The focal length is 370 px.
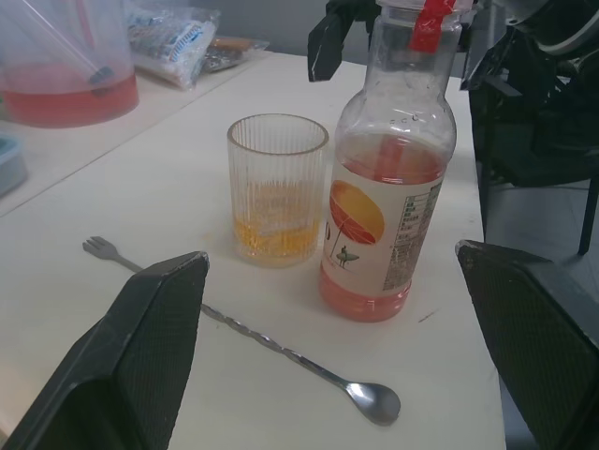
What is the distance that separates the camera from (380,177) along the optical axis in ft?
0.606

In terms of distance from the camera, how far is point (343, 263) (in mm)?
222

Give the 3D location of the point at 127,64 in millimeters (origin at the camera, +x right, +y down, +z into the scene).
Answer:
(-219, -204, 467)

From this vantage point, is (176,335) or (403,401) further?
(403,401)

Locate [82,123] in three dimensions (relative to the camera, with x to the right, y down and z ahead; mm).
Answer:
(-258, -120, 435)

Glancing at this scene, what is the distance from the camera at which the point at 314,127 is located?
26.4 centimetres

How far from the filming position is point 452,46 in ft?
0.532

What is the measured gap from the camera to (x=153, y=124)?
460mm

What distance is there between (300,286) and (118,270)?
0.430 feet

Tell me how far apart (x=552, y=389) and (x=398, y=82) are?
14.4 cm

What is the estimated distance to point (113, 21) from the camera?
43.2 centimetres

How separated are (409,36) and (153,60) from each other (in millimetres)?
502

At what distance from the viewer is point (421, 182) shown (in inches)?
7.22

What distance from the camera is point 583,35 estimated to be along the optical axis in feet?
0.937

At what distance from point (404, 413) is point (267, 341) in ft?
0.283

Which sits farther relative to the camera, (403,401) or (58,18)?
(58,18)

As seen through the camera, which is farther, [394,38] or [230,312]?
[230,312]

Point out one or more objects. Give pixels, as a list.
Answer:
- glass [278,188]
